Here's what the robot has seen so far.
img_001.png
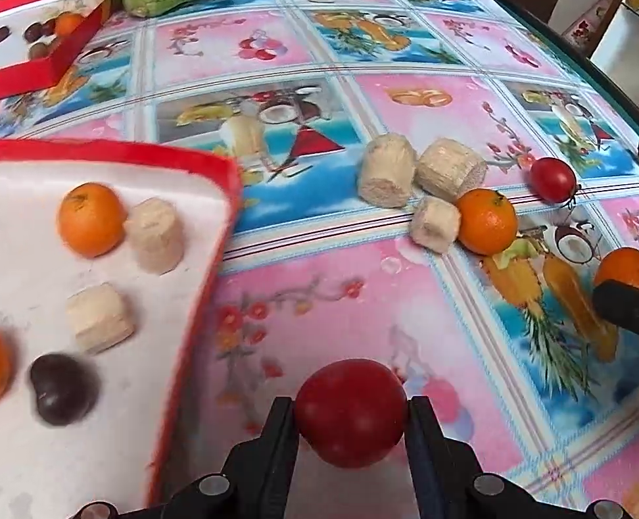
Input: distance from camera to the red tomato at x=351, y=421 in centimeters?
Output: 9.8
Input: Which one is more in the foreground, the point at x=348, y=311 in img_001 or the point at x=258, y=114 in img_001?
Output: point at x=348, y=311 in img_001
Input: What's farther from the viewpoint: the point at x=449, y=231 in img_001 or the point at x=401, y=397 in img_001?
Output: point at x=449, y=231 in img_001
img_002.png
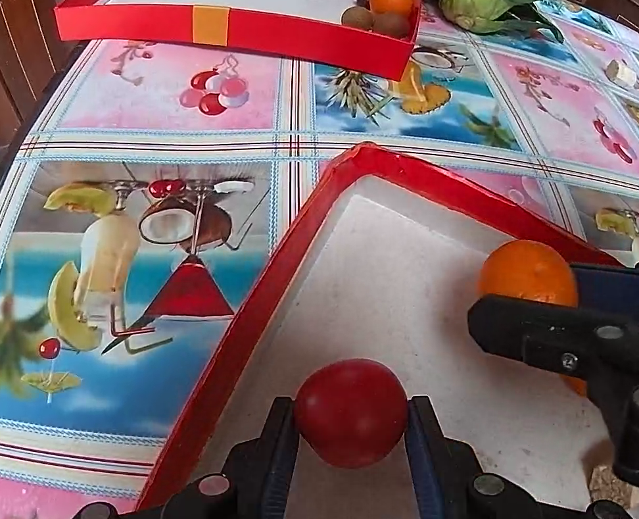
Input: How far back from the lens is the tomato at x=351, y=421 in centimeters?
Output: 9.8
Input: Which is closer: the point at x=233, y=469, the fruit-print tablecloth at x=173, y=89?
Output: point at x=233, y=469
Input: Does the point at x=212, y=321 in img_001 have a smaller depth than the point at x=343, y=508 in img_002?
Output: No.
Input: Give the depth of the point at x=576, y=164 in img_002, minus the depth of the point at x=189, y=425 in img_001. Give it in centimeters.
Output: 7.7
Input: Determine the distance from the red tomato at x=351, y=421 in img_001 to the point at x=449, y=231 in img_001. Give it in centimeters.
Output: 11.5
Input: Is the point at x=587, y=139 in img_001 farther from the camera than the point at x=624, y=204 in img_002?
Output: Yes.
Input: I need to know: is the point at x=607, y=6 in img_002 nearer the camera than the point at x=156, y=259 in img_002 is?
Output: No.
